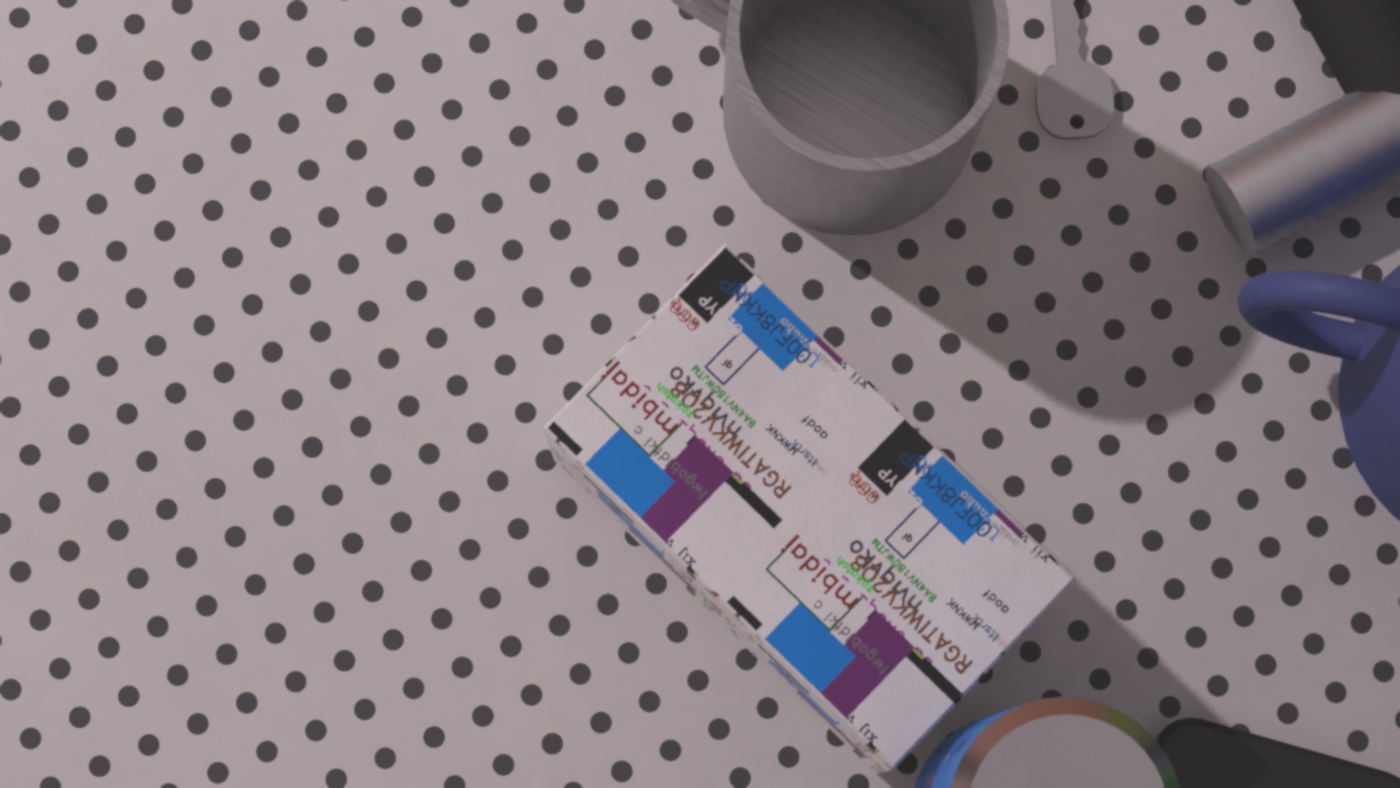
Input: What distance separates the surface at (792, 27) from the camera?
Output: approx. 897 mm
Input: How far do you reckon the box seen at (804, 510) is from the surface at (1055, 570)?
Output: approx. 62 mm
Input: How much distance separates the camera from the surface at (824, 1)?
Output: approx. 898 mm
Input: What's the distance to the box seen at (804, 510) from the camera position?
Output: approx. 808 mm
